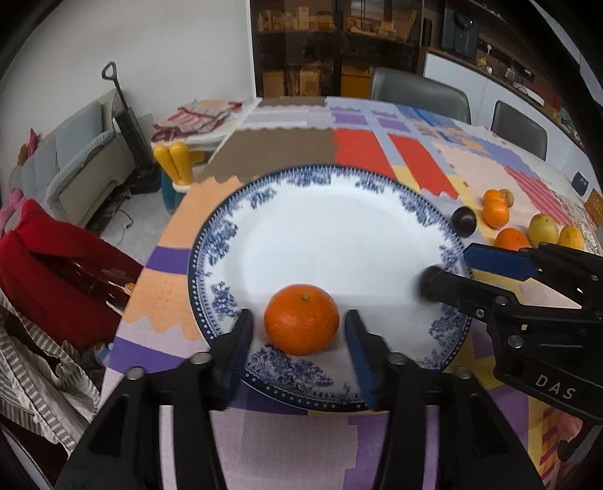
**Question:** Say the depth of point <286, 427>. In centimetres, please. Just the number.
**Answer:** 10.4

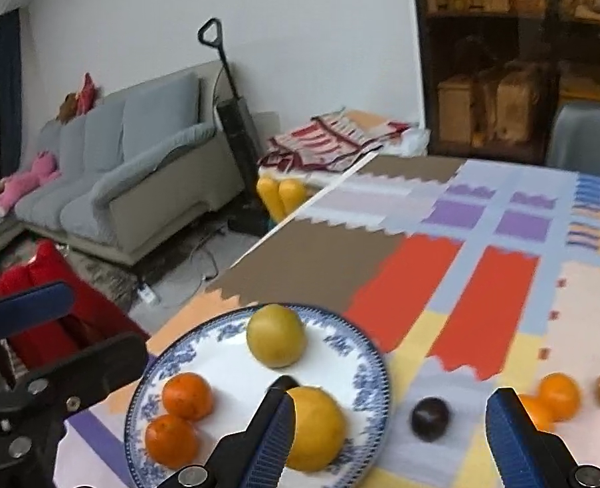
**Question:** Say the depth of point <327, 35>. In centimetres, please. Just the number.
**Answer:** 167.4

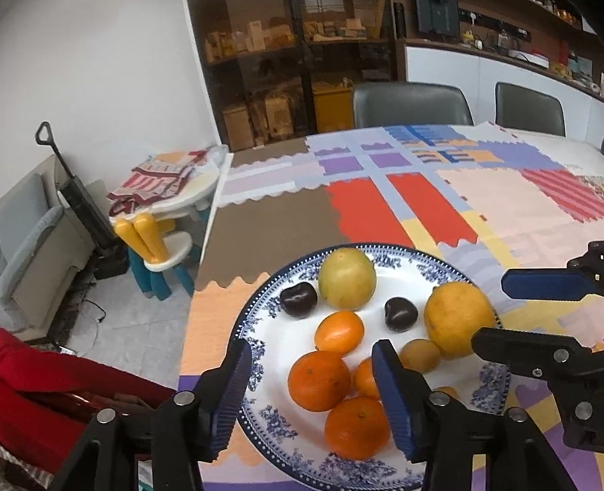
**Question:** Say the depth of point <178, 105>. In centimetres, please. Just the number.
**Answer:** 131.4

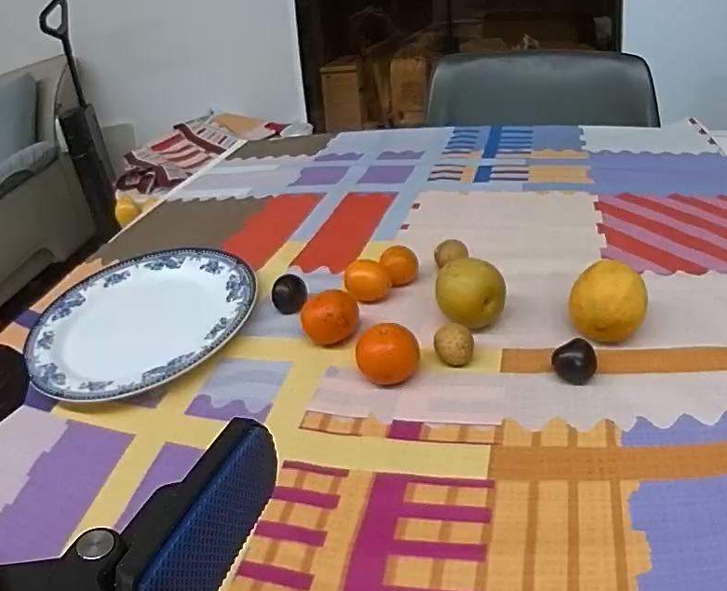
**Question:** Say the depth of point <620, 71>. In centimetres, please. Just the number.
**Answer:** 80.3

